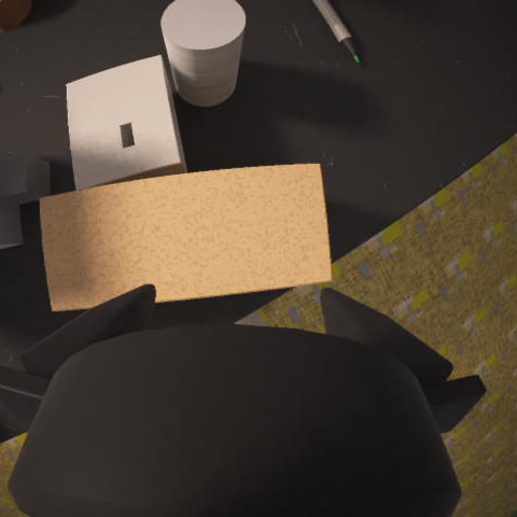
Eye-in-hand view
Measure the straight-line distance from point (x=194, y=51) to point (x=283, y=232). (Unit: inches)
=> 3.8
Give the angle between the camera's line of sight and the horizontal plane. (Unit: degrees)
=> 81
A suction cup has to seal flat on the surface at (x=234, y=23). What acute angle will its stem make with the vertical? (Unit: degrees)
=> 0
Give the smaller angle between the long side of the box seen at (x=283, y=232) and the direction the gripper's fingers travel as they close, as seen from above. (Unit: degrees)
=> 7
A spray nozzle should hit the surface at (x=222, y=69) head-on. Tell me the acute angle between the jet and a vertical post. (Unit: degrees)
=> 90
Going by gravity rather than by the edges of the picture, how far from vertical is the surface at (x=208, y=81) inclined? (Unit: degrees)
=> 0
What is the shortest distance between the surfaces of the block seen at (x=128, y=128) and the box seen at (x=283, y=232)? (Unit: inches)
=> 0.2
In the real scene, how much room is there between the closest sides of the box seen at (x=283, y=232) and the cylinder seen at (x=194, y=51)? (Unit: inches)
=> 2.4
